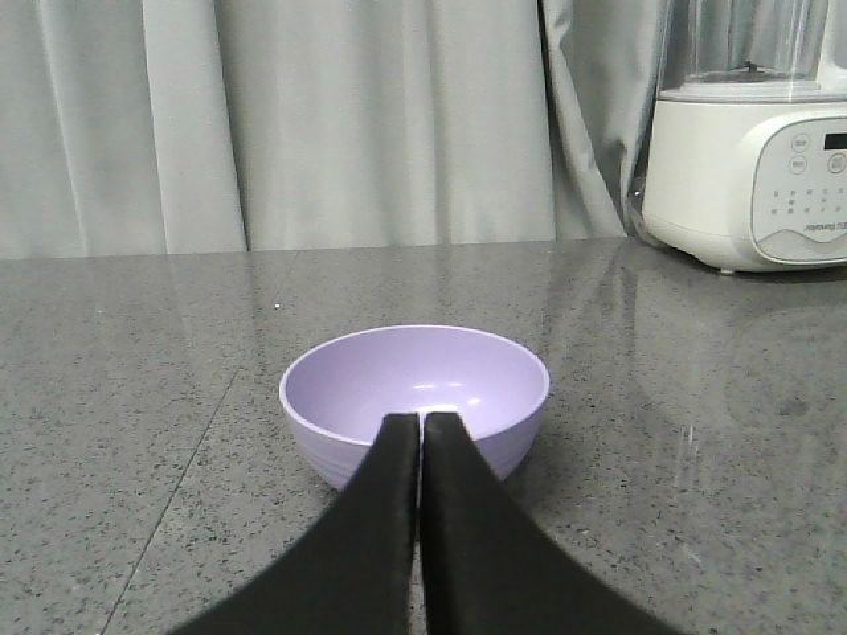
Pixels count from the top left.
Tell me the sideways distance I'd have to cover to line up with the bowl @ (x=413, y=377). Use a full sentence. Taken left-right from the claw, the bowl @ (x=413, y=377) is located 0.3 cm to the left.
how far do the fingers have to go forward to get to the bowl @ (x=413, y=377)
Use a full sentence. Ignoring sideways offset, the bowl @ (x=413, y=377) is ahead of the fingertips along the gripper's pointing direction by 24.3 cm.
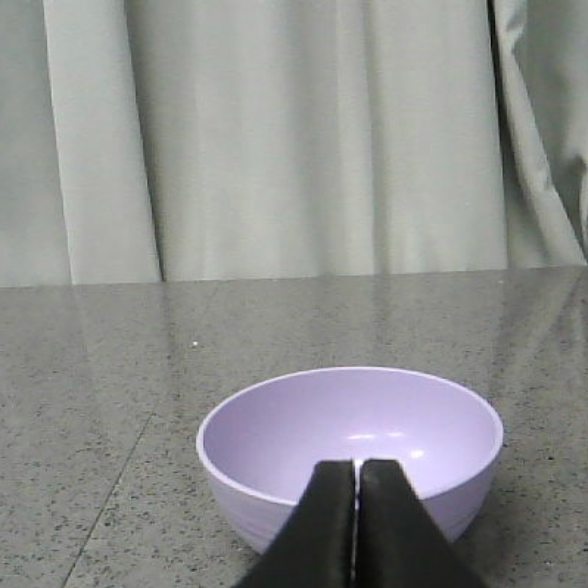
Tell me the sideways distance I'd have to cover to line up with the bowl @ (x=348, y=444). Use a full sentence. Taken left-right from the claw, the bowl @ (x=348, y=444) is located 0.3 cm to the left.
how far do the fingers have to go forward to get to the bowl @ (x=348, y=444)
Use a full sentence. Ignoring sideways offset, the bowl @ (x=348, y=444) is ahead of the fingertips along the gripper's pointing direction by 23.2 cm.
